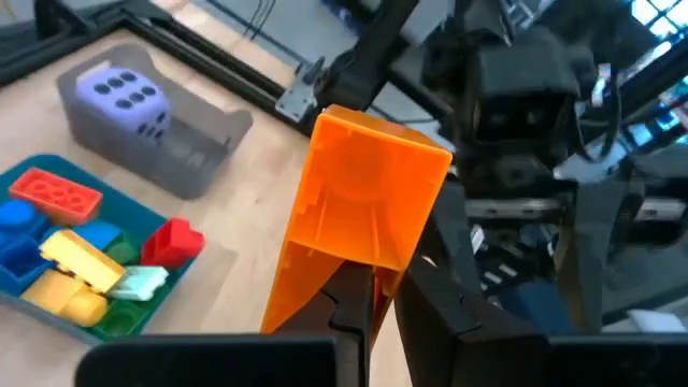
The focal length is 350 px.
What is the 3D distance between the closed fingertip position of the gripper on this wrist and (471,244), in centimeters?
9.0

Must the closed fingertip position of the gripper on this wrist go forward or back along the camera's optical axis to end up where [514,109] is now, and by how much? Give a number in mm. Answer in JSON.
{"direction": "forward", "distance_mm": 74}

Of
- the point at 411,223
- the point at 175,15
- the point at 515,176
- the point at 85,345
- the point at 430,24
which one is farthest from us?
the point at 430,24

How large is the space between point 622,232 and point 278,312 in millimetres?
205

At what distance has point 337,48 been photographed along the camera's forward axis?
2.770 meters

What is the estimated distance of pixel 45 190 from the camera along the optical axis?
1.095ft

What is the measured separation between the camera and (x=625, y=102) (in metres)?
0.502

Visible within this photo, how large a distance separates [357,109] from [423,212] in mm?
546

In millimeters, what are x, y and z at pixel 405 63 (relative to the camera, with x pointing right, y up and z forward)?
(156, 353, 921)

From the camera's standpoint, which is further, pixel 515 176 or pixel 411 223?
pixel 515 176

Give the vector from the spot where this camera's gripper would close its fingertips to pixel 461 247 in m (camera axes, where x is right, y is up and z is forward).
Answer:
(0.049, -0.007, 0.070)

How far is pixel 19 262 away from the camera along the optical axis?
301 mm

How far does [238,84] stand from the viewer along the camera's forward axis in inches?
24.41

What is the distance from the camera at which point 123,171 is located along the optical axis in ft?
1.451

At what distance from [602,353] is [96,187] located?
0.432m

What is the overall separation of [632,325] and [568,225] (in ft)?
3.954

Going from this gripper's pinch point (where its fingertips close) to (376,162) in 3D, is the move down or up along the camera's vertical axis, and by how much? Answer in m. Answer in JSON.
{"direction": "up", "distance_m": 0.030}

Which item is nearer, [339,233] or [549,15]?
[339,233]

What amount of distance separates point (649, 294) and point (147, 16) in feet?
5.579

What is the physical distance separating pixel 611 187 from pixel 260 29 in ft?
8.482

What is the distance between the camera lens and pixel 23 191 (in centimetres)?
32.7

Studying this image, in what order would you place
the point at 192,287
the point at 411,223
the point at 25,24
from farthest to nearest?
the point at 25,24
the point at 192,287
the point at 411,223

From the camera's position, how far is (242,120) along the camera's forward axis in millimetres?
502

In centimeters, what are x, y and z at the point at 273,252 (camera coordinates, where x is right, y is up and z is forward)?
(-10.3, -7.7, 48.9)

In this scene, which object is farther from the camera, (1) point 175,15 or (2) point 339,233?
(1) point 175,15

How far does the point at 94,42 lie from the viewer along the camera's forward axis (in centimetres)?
52.8

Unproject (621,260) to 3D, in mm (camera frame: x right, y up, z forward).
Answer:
(1062, -245, 1330)
